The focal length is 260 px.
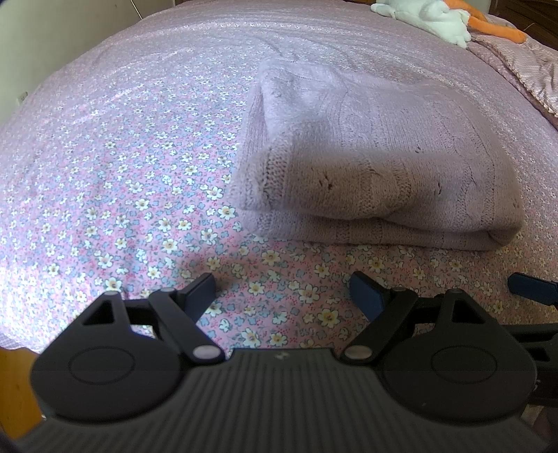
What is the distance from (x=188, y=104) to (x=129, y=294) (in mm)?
230

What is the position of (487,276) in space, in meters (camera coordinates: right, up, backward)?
(0.156, -0.045, -0.149)

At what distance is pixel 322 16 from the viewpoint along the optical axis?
2.155 feet

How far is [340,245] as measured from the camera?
0.169 m

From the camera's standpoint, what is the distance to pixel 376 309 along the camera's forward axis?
0.326ft

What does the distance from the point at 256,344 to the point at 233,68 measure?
0.365 metres

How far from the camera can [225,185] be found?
201 mm

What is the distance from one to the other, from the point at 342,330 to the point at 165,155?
0.207m

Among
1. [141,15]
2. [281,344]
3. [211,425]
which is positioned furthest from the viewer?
[141,15]

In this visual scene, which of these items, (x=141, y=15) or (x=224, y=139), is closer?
(x=224, y=139)

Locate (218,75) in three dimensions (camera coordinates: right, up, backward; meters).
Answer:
(-0.092, 0.204, -0.327)

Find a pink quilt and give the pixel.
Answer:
(523, 66)

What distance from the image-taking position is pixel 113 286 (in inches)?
5.79

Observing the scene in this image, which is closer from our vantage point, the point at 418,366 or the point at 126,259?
the point at 418,366

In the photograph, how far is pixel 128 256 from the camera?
0.162m

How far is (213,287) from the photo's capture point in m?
0.131

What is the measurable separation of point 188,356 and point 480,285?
19.2cm

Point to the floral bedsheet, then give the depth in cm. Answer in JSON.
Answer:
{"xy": [122, 181], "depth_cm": 20.4}

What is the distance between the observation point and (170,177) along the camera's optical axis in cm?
20.7
